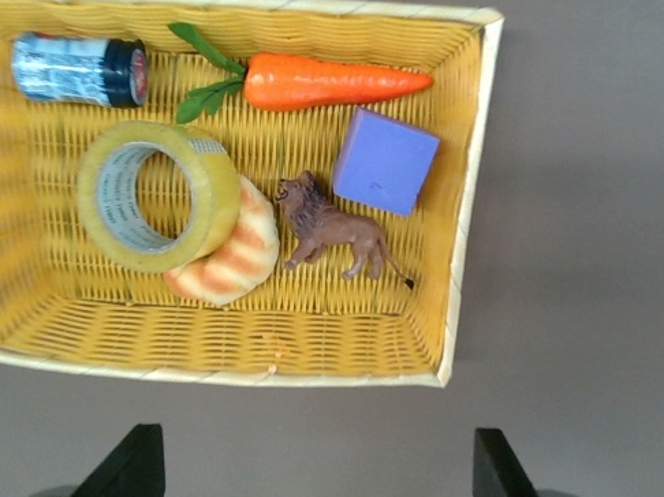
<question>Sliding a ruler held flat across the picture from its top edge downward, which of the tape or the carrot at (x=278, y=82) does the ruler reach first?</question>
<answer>The carrot</answer>
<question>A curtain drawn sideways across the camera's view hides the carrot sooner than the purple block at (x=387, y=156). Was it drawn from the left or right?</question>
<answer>Left</answer>
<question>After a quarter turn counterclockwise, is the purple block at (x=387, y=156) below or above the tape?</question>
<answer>Above</answer>
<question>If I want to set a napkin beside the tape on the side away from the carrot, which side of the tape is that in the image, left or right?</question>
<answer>Left</answer>
